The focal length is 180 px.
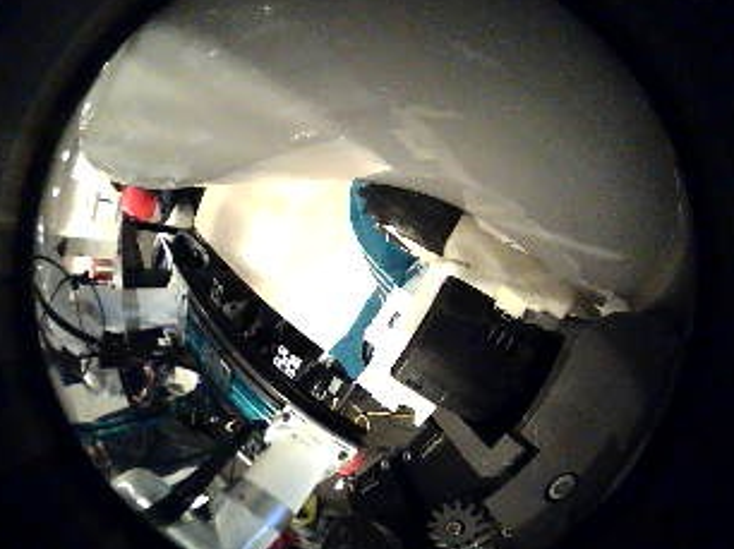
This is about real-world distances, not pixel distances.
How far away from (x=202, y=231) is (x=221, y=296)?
223 millimetres

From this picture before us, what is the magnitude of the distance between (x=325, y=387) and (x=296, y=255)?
1.976ft

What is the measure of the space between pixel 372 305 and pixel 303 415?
0.676 ft

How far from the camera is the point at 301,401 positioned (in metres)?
0.25

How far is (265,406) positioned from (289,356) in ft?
0.39

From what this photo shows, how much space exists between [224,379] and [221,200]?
0.44m

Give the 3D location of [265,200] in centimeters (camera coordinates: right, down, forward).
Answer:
(-21.2, -15.4, 32.9)

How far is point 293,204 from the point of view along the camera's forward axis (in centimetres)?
30.9

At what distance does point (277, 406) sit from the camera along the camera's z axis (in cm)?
24.0

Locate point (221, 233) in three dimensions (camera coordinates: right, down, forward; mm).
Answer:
(-358, -99, 366)

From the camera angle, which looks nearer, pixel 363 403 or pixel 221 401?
pixel 221 401

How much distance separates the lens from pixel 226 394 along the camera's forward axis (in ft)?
0.94

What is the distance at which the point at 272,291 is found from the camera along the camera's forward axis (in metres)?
0.32

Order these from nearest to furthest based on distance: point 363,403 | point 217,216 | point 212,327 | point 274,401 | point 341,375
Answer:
point 274,401 → point 212,327 → point 217,216 → point 341,375 → point 363,403

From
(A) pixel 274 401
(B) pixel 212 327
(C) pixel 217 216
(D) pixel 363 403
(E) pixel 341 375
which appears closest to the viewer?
(A) pixel 274 401

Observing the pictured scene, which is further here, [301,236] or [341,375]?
[341,375]

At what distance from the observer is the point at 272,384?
0.25 meters

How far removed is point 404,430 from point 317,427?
1097 millimetres

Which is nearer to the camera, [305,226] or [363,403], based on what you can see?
[305,226]

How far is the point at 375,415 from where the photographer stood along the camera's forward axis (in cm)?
99.7

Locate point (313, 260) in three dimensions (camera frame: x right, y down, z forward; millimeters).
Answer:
(-89, -24, 294)

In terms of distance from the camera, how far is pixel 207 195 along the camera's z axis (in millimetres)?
401

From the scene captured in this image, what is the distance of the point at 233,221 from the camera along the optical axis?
0.35 meters
